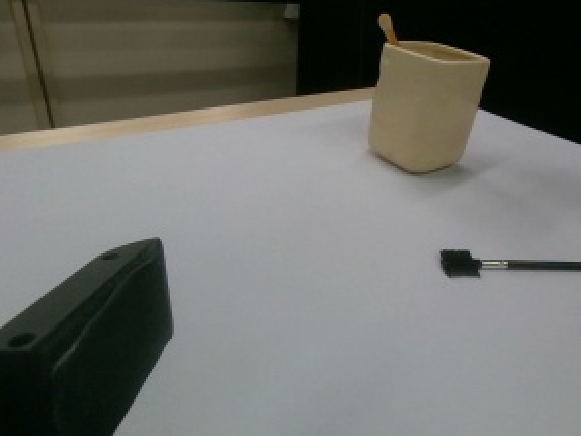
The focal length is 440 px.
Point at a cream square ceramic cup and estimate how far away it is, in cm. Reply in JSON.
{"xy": [428, 94], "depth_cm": 38.5}
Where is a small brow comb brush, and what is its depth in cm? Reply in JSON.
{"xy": [460, 264], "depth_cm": 30.6}
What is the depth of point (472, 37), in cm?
114.4
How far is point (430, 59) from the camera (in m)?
0.373
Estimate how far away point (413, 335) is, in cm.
24.7
